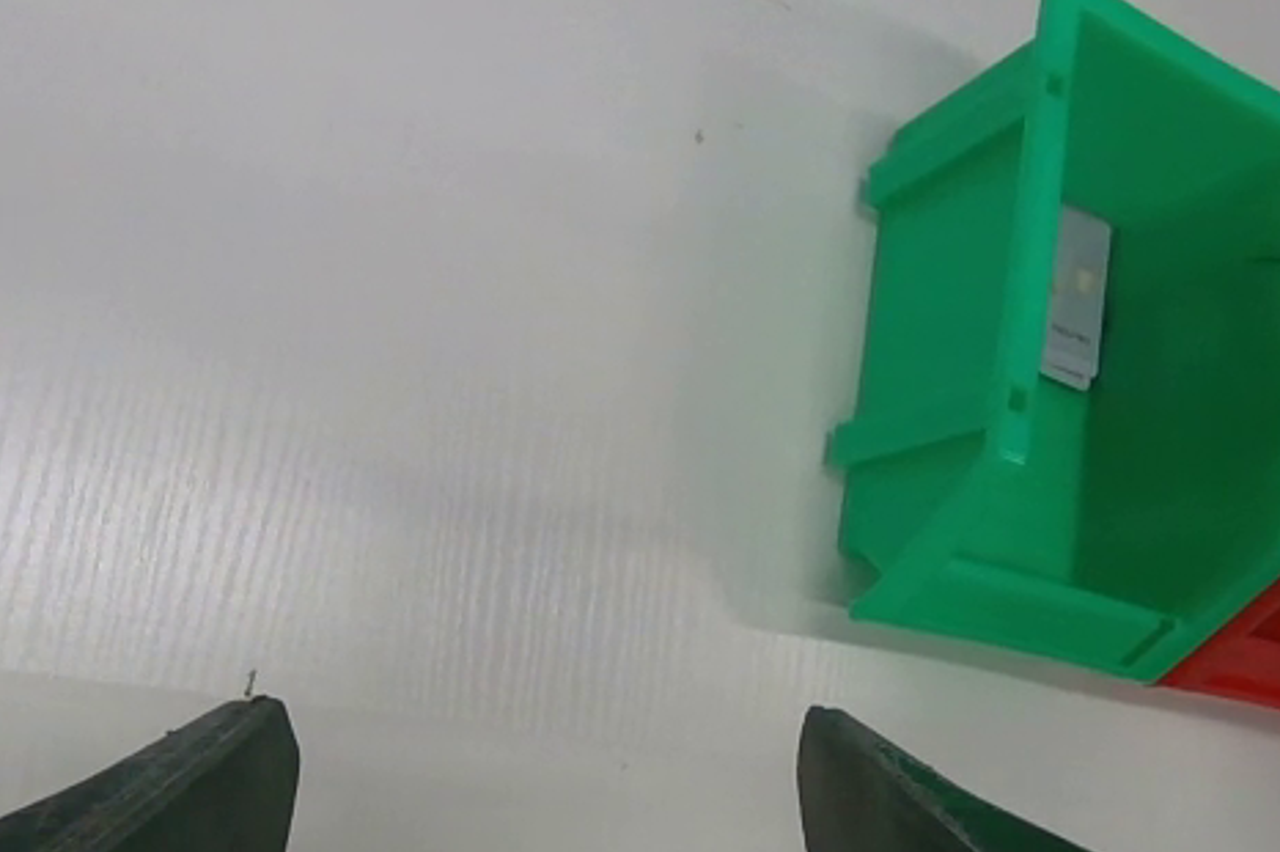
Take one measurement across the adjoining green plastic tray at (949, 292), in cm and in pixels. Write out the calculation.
Physical size ≈ 18.2 cm
Edge pixels: (1044, 655), (1135, 10)
Apparent size = sqrt((1135 - 1044)^2 + (655 - 10)^2) = 651 px
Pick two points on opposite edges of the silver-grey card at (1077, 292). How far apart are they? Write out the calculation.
Physical size ≈ 5.9 cm
Edge pixels: (1068, 382), (1085, 215)
Apparent size = sqrt((1085 - 1068)^2 + (382 - 215)^2) = 168 px
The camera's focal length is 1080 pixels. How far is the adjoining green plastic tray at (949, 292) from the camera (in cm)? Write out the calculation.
Depth = focal length * physical size / apparent size = 1080 * 18.2 / 651 = 30.2 cm
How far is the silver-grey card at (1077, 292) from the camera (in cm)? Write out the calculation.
Depth = focal length * physical size / apparent size = 1080 * 5.9 / 168 = 37.9 cm
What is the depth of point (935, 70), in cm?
36.9
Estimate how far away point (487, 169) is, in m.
0.306
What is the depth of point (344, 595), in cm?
28.3
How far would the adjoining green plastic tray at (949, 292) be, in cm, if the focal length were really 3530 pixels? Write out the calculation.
Depth = focal length * physical size / apparent size = 3530 * 18.2 / 651 = 98.7 cm
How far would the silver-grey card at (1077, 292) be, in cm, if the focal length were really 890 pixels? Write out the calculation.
Depth = focal length * physical size / apparent size = 890 * 5.9 / 168 = 31.3 cm
